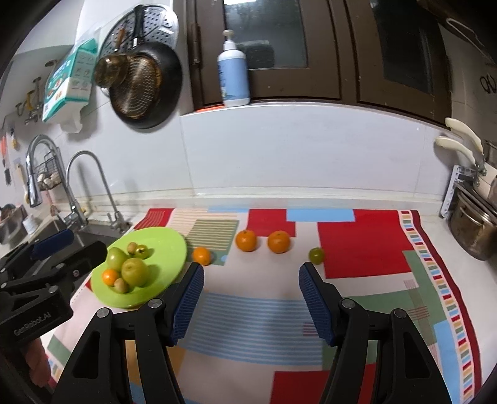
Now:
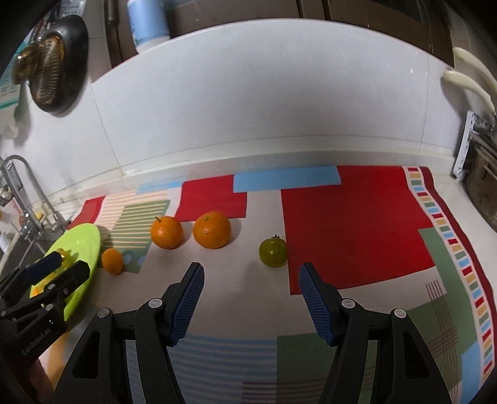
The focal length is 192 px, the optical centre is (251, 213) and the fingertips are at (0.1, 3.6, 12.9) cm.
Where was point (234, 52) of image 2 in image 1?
[299, 125]
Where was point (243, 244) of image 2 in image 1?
[296, 252]
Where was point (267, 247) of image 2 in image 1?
[313, 252]
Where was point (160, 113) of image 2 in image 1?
[239, 157]
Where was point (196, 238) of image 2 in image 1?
[269, 245]
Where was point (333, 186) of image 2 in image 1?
[350, 222]
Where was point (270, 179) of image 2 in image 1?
[310, 215]
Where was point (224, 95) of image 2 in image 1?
[288, 154]
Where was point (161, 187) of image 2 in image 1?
[230, 210]
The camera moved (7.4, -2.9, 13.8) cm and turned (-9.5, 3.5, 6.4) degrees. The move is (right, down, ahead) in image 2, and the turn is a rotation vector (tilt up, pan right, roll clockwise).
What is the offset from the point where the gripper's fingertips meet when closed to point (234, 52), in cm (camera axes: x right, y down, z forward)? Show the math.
Same point in image 1: (299, 125)
Lens distortion: too large to triangulate
Estimated depth ≈ 18.7 cm
Right of the camera ≈ -2.2 cm
Down from the camera ≈ -21.6 cm
Offset = (right, down, depth) - fingertips = (-2.2, -21.6, 18.7) - (0.1, 3.6, 12.9) = (-2.3, -25.2, 5.8) cm
Would the fingertips close on that exact spot? no
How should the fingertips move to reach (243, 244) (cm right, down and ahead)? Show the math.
Same point in image 1: (296, 252)
Lens distortion: too large to triangulate
Estimated depth ≈ 20.9 cm
Right of the camera = (x - centre x) * depth / focal length = (243 - 251) * 20.9 / 192 = -0.9 cm
Down from the camera = (y - centre y) * depth / focal length = (244 - 213) * 20.9 / 192 = 3.4 cm
Offset = (right, down, depth) - fingertips = (-0.9, 3.4, 20.9) - (0.1, 3.6, 12.9) = (-1.0, -0.2, 8.0) cm
Would the fingertips close on that exact spot? no
